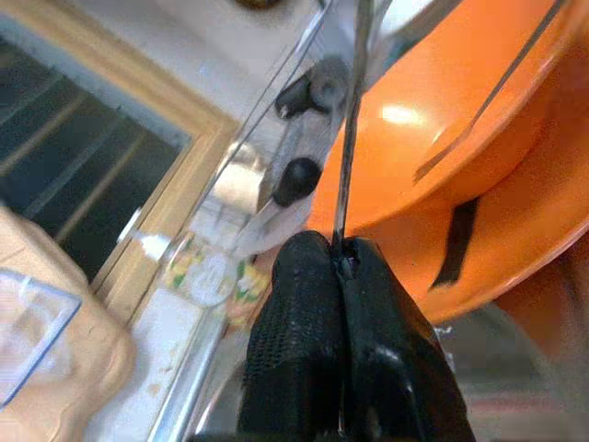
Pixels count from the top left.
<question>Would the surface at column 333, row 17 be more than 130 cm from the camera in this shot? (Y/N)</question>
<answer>N.</answer>
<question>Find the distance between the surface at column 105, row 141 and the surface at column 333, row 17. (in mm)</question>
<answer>Roughly 454 mm.</answer>
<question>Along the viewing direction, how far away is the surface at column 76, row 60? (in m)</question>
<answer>I'd say 0.683 m.</answer>
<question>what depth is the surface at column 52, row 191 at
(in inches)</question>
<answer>Close to 23.1 in.</answer>
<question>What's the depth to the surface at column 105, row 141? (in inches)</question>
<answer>The camera is 26.5 in from the surface at column 105, row 141.</answer>
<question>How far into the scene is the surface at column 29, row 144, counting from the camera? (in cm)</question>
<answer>60.2 cm.</answer>
